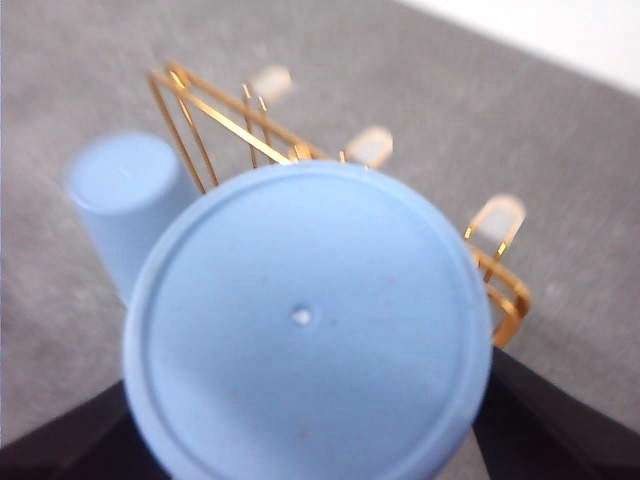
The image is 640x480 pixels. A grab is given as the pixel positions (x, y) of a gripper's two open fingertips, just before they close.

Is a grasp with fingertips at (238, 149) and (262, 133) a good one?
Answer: Yes

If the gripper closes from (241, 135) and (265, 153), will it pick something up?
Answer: No

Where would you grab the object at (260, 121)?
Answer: [[239, 154], [266, 134]]

